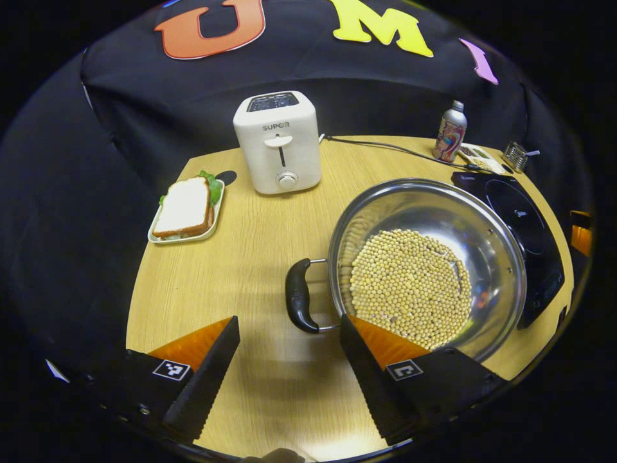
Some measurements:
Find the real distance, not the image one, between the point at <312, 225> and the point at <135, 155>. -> 0.590 metres
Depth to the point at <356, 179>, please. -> 0.372 metres
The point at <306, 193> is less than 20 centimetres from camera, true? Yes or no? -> No
